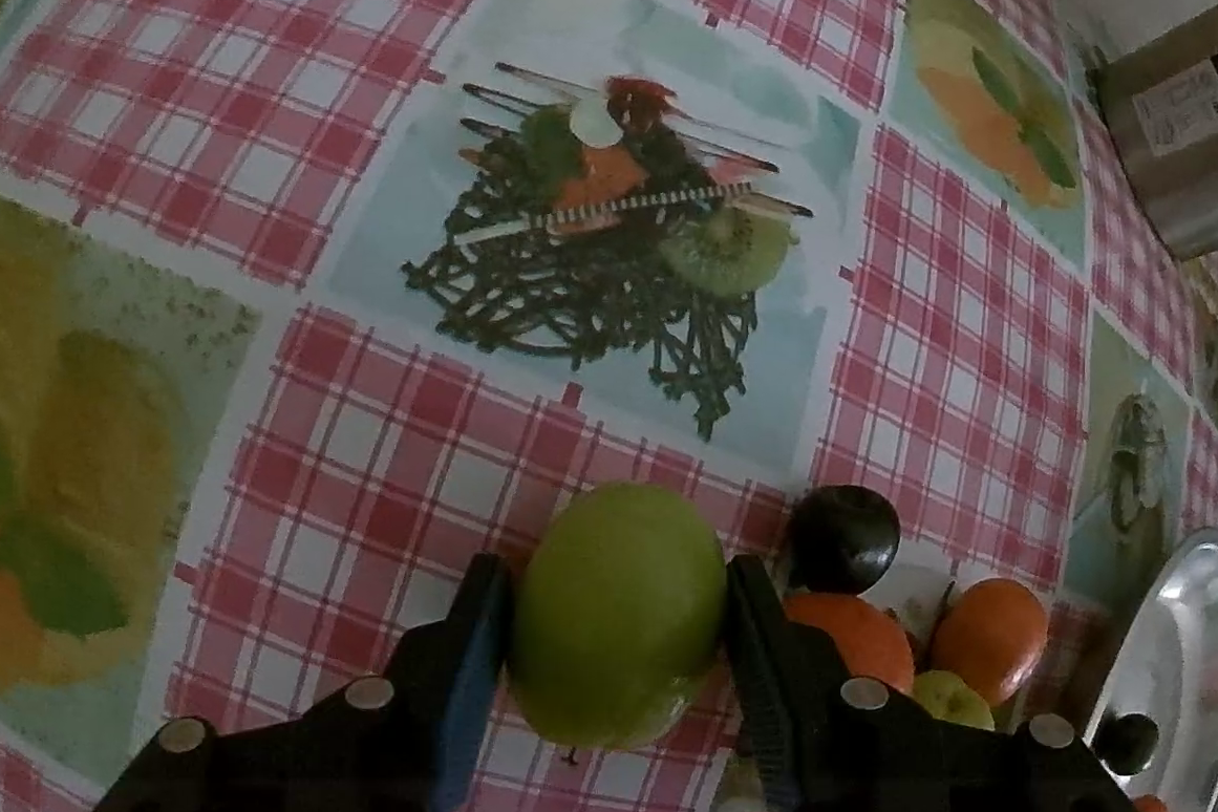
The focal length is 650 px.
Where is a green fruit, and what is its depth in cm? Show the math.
Pixel: (623, 589)
Edge pixels: (516, 604), (720, 628)
Apparent size = √((720 - 516)² + (628 - 604)²) = 205 px
Actual size ≈ 3.4 cm
Depth = focal length × actual size / apparent size = 650 × 3.4 / 205 = 10.8 cm
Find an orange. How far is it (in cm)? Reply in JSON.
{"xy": [873, 645], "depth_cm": 11.6}
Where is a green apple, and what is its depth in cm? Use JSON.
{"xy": [943, 692], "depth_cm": 12.5}
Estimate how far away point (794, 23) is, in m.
0.174
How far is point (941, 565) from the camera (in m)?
0.164
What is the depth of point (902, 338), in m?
0.168
